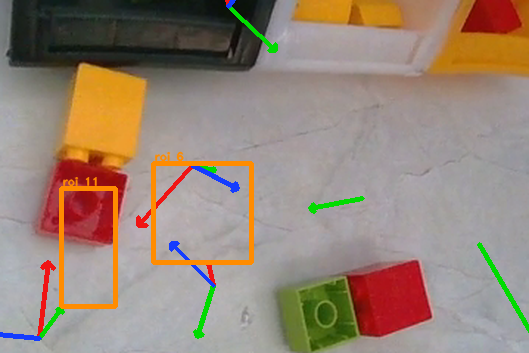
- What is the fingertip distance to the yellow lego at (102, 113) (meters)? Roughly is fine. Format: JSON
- {"result_m": 0.18}
